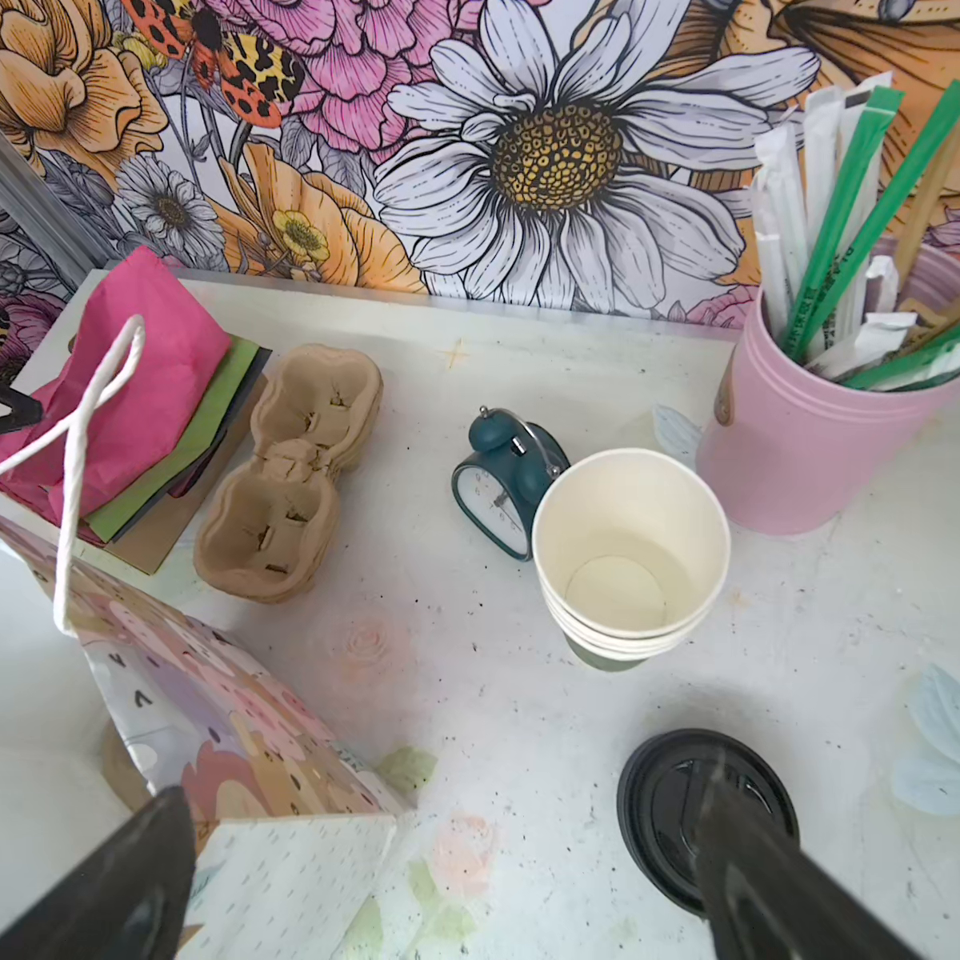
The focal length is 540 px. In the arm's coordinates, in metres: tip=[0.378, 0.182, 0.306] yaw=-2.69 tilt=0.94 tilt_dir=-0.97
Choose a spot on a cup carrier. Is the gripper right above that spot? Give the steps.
Cup carrier: at (282, 489)
Spot straight below the gripper: (532, 799)
Gap right in the image ≈ -0.182 m
Gap up in the image ≈ 0.213 m
Image right, in the arm's axes = (cos(yaw), sin(yaw)) = (cos(-2.69), sin(-2.69)) = (-0.900, -0.436)
Image up, in the arm's axes = (-sin(yaw), cos(yaw)) = (0.436, -0.900)
Move = gap right · image right + gap up · image up = -0.182 · (-0.900, -0.436) + 0.213 · (0.436, -0.900) = (0.257, -0.112) m
New position = tip + move = (0.378, 0.182) + (0.257, -0.112) = (0.635, 0.070) m
Length of the move = √(0.257² + (-0.112)²) = 0.280 m
Lined up (within 0.02 m)? 0.280 ≥ 0.02, so no
